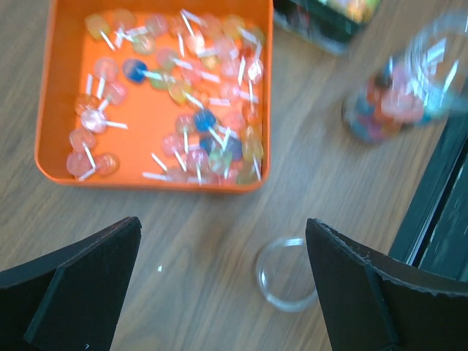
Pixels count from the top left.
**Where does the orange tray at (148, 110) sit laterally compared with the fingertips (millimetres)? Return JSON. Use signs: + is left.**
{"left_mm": 80}

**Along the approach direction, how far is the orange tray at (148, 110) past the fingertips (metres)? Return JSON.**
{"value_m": 0.157}

